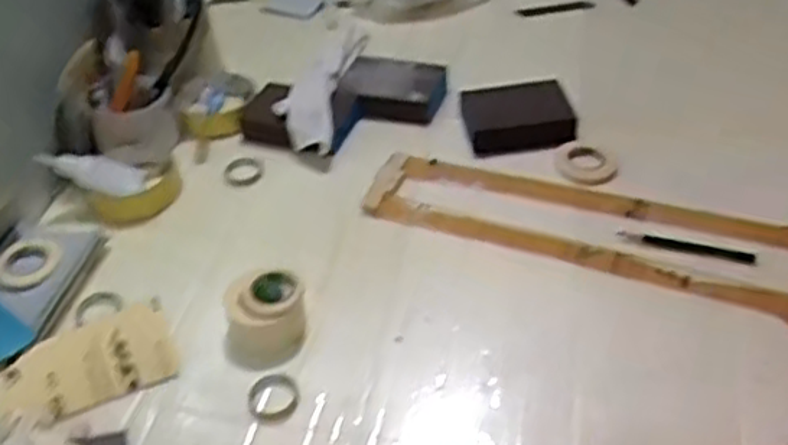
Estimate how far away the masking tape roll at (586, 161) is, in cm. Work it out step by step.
Edge pixels: (554, 158), (617, 171)
Real span ≈ 5.5 cm
Span in pixels = √((617 - 554)² + (171 - 158)²) = 64 px
Focal length ≈ 840 px
Depth = focal length × real span / span in pixels = 840 × 5.5 / 64 = 72.2 cm
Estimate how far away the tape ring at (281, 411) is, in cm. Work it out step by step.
Edge pixels: (248, 397), (299, 397)
Real span ≈ 3.6 cm
Span in pixels = 299 - 248 = 51 px
Depth = focal length × real span / span in pixels = 840 × 3.6 / 51 = 59.3 cm
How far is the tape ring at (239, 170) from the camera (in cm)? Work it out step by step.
Edge pixels: (223, 171), (263, 171)
Real span ≈ 3.6 cm
Span in pixels = 263 - 223 = 40 px
Depth = focal length × real span / span in pixels = 840 × 3.6 / 40 = 75.6 cm
